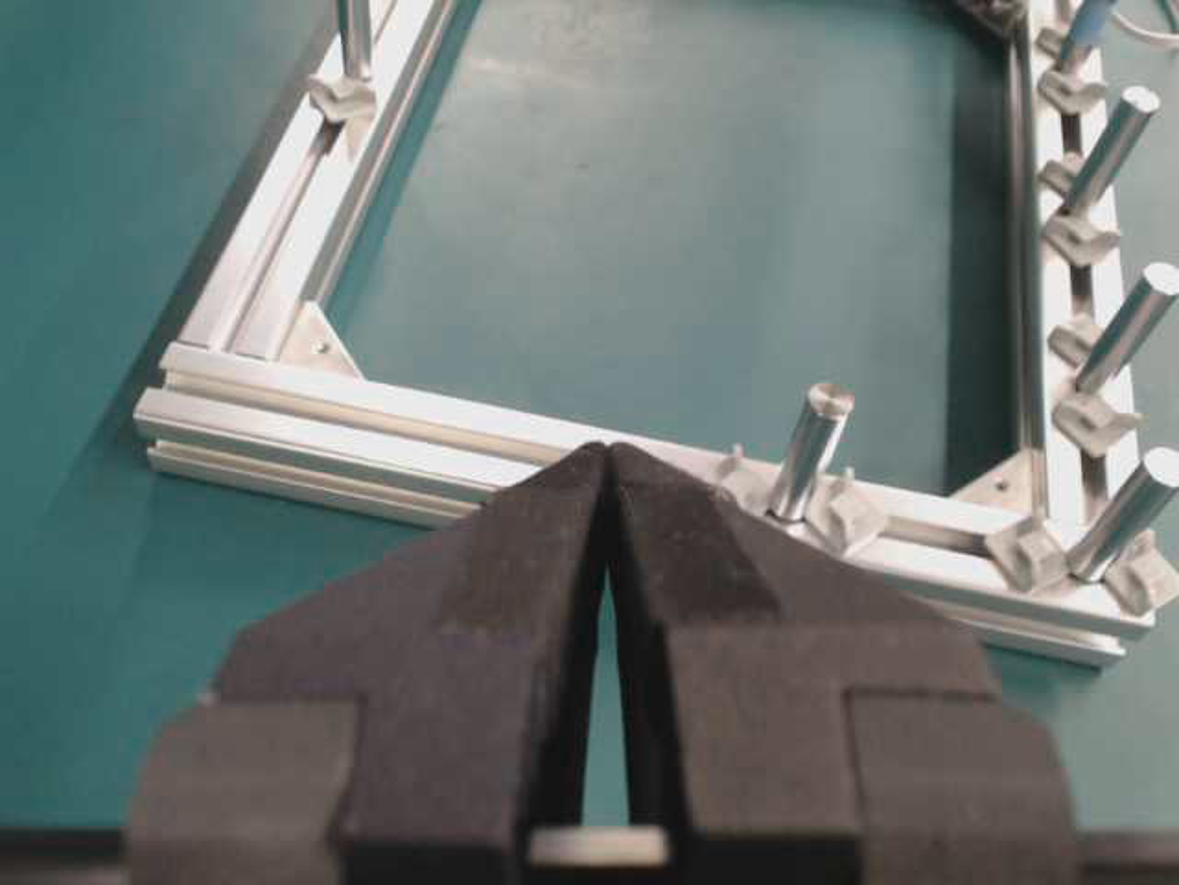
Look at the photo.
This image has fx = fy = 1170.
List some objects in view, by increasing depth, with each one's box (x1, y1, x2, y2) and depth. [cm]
silver metal rod: [768, 382, 855, 522], 30.0 cm
silver metal rod: [1067, 448, 1179, 581], 30.3 cm
silver metal rod: [1076, 264, 1179, 393], 33.3 cm
aluminum profile frame: [134, 0, 1155, 666], 35.3 cm
silver metal rod: [1061, 87, 1161, 214], 38.0 cm
silver metal rod: [337, 0, 372, 81], 42.2 cm

